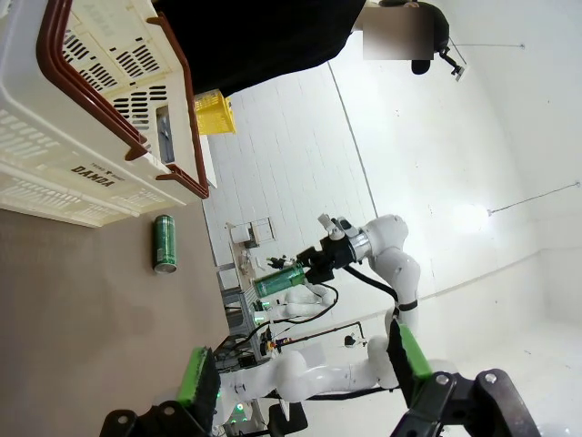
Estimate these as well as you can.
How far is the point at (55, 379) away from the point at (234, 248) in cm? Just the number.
243
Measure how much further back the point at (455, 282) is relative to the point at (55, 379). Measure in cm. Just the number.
373
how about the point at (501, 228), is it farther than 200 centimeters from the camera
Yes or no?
Yes
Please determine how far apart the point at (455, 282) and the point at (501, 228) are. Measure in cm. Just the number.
104
